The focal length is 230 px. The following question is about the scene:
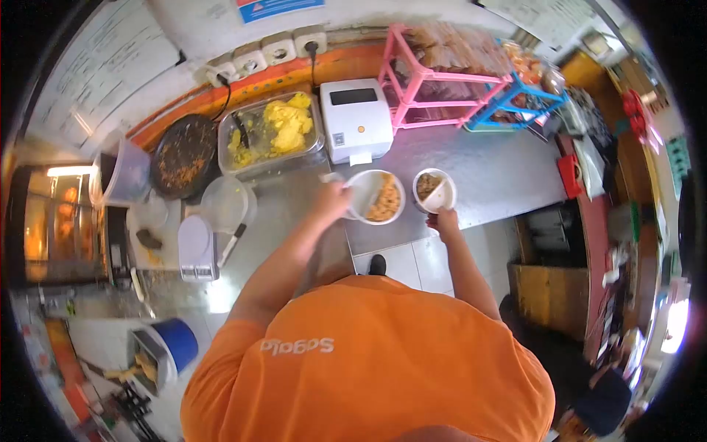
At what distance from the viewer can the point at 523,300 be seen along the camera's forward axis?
1.243 m

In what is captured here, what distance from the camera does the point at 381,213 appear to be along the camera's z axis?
0.501 m

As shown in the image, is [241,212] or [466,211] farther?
[466,211]

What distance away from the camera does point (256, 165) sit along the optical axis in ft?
1.902

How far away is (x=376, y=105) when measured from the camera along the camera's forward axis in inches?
21.74

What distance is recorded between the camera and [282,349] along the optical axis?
192 mm

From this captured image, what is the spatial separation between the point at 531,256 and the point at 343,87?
1.892 meters

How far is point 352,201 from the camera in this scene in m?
0.494

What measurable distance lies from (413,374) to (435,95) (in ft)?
2.137

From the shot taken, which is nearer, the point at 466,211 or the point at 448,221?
the point at 448,221

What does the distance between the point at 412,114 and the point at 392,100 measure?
0.354ft

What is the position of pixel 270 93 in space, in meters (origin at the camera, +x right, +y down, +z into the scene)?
(-0.291, -0.483, 0.686)

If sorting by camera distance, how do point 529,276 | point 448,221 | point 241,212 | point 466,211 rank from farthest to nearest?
point 529,276
point 466,211
point 241,212
point 448,221

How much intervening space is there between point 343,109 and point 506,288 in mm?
1764

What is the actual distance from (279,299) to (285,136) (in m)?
0.428

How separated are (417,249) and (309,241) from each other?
1.144 metres

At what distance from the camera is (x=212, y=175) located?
0.560m

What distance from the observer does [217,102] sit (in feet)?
1.911

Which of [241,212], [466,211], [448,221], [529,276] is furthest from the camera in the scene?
[529,276]

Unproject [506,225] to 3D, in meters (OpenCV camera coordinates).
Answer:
(1.160, -0.008, 1.413)

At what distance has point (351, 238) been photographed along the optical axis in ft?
2.195

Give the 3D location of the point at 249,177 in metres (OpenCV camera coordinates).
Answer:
(-0.285, -0.136, 0.585)
